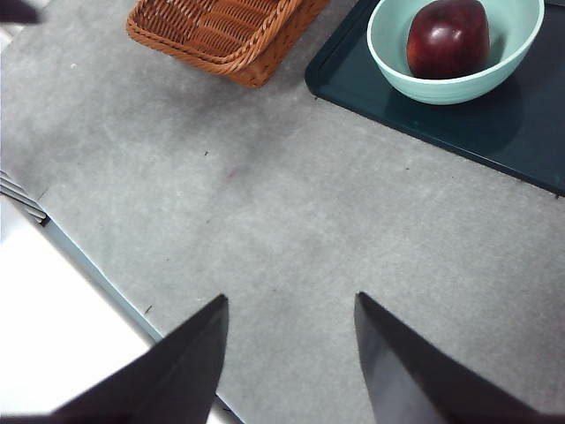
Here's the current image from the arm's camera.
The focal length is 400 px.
A string stretched from the surface at (102, 46) to the surface at (387, 168) would measure 44.4 cm.
A string stretched from the pale floor at (62, 309) to the plum at (448, 37) would measure 40.5 cm.
A string stretched from the surface at (21, 47) to the surface at (415, 278) would measure 68.9 cm.
